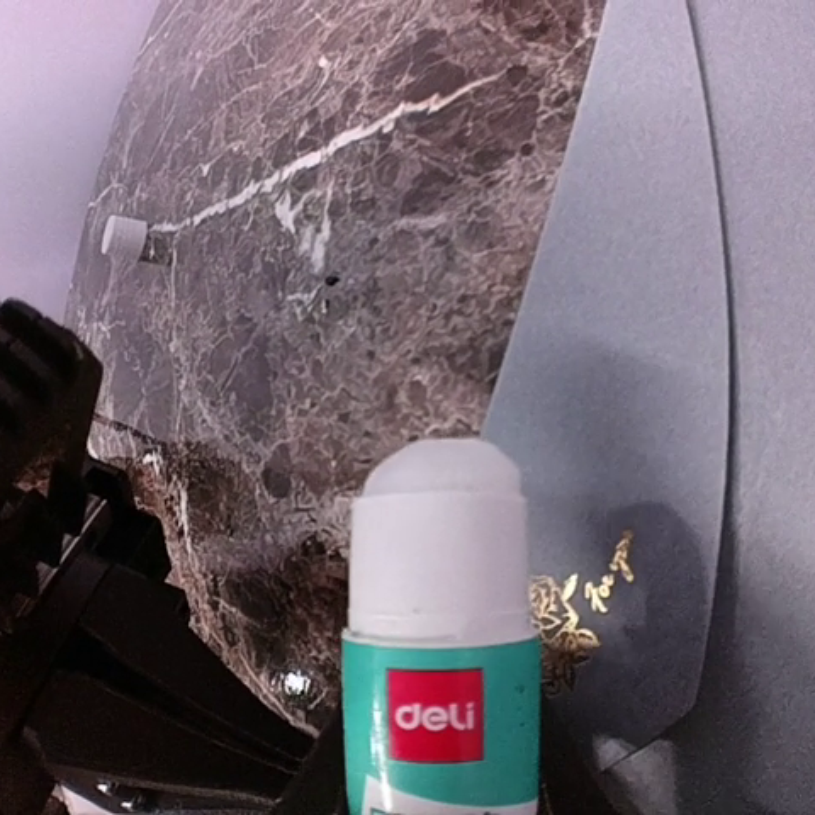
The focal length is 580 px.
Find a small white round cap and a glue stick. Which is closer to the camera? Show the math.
Small white round cap: pixel (126, 233), depth ≈ 28.9 cm
Glue stick: pixel (440, 637), depth ≈ 5.4 cm
Depths: 5.4 < 28.9
Closer: glue stick
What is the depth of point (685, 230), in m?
0.084
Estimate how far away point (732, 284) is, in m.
0.079
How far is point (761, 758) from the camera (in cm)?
6.7
